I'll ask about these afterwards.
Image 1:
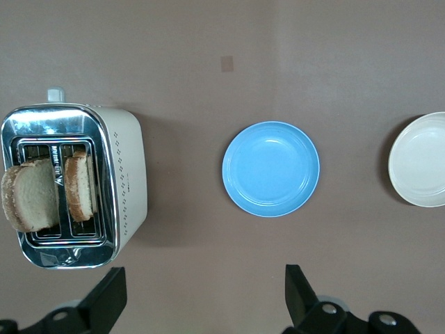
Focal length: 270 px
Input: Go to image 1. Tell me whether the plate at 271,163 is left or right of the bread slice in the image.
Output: right
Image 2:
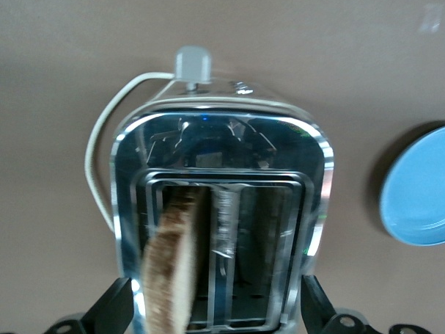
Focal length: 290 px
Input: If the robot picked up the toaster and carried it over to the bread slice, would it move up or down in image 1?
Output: down
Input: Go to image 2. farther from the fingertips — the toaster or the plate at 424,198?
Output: the plate
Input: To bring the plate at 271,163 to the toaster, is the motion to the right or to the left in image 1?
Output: left
